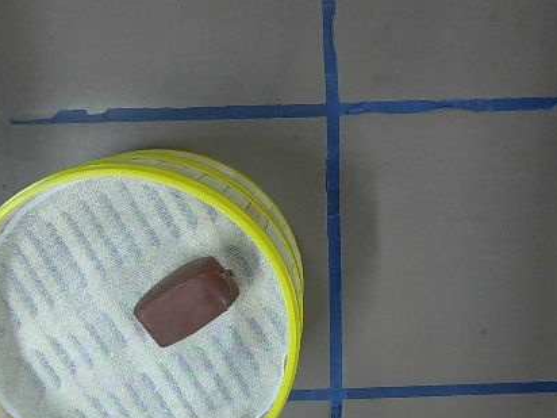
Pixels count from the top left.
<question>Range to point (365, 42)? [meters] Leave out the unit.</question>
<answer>0.48</answer>
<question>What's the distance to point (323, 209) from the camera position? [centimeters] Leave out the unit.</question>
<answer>50</answer>
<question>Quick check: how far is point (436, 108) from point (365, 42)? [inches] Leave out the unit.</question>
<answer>3</answer>
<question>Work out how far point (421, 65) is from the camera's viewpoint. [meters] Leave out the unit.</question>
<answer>0.48</answer>
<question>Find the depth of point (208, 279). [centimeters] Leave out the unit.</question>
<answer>41</answer>
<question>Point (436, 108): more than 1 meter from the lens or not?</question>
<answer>No</answer>
